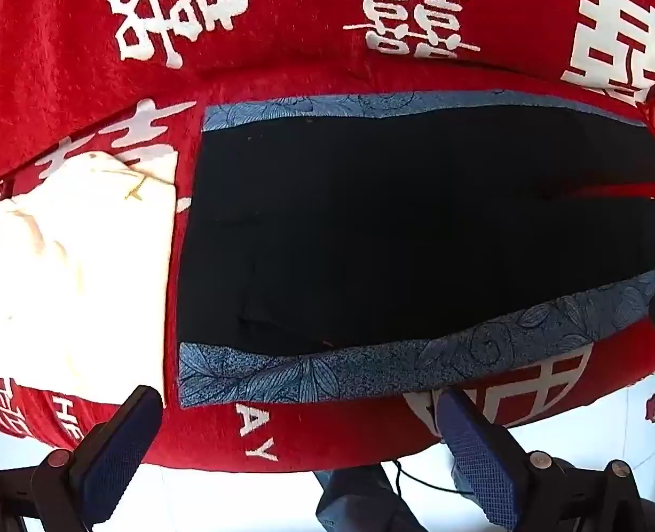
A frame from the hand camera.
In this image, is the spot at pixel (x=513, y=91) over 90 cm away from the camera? Nope.
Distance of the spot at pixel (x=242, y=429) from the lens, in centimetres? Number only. 30.7
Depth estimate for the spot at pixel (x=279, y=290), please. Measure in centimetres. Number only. 30.4
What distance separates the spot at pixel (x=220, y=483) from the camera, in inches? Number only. 28.1
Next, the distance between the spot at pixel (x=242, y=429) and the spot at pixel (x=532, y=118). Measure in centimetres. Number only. 55.9
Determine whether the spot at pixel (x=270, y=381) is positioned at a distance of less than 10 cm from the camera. Nope.
